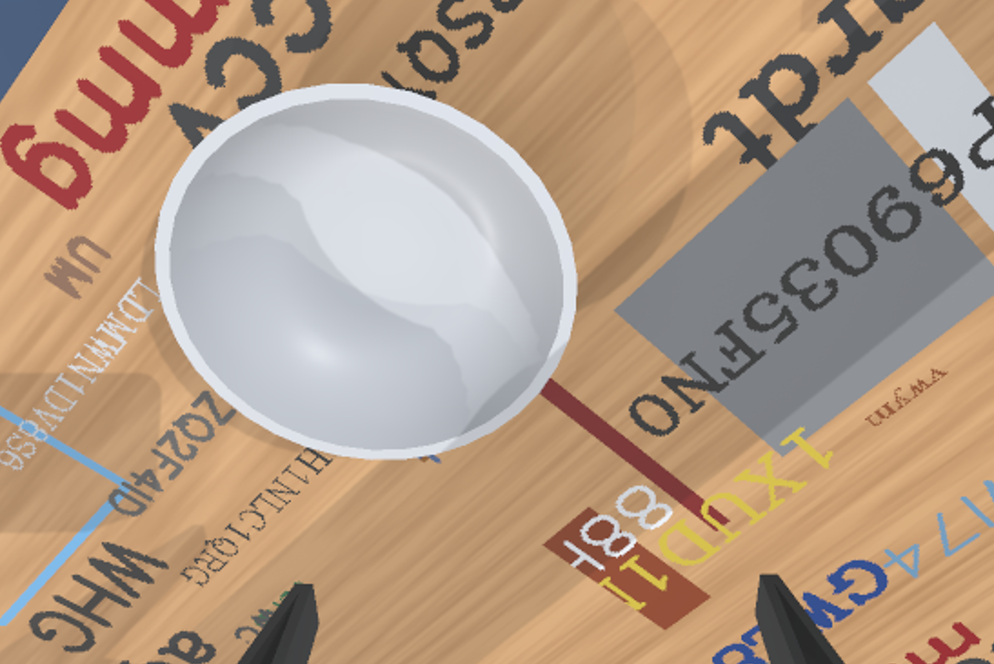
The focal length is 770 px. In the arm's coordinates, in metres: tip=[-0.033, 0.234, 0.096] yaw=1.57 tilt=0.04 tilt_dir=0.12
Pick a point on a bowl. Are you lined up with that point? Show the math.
Bowl: at (366, 271)
Going straight down, the gripper lands at: (535, 388)
Error right in the image: about -0.042 m
Error up in the image: about 0.021 m
Image right, in the arm's axes = (cos(yaw), sin(yaw)) = (cos(1.57), sin(1.57)) = (0.001, 1.000)
Image up, in the arm's axes = (-sin(yaw), cos(yaw)) = (-1.000, 0.001)
Move = error right * image right + error up * image up = -0.042 * (0.001, 1.000) + 0.021 * (-1.000, 0.001) = (-0.021, -0.042) m
Target = tip + move = (-0.033, 0.234) + (-0.021, -0.042) = (-0.054, 0.192) m
Distance to move = sqrt((-0.021)^2 + (-0.042)^2) = 0.047 m
Lined up (within 0.02 m)? 0.047 >= 0.02, so no
